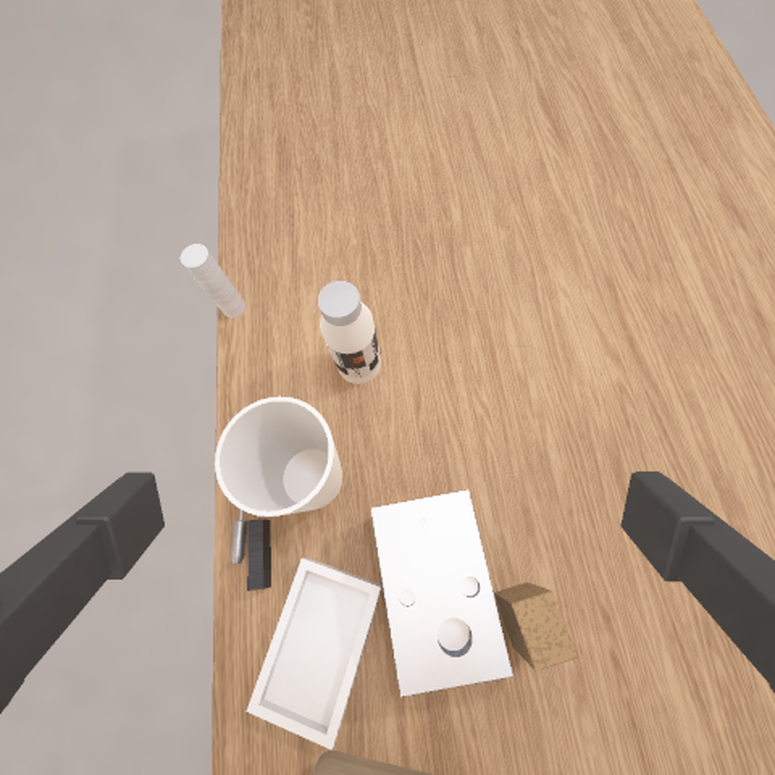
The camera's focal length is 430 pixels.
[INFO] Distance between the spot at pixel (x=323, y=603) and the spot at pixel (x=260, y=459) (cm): 12.3 cm
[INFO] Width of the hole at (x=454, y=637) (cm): 2.3 cm
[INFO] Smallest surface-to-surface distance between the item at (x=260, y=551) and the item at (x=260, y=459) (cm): 1.9 cm
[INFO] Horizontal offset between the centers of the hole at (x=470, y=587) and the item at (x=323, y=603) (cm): 12.0 cm
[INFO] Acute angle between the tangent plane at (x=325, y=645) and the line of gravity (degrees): 90°
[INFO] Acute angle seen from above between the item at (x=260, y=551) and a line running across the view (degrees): 84°
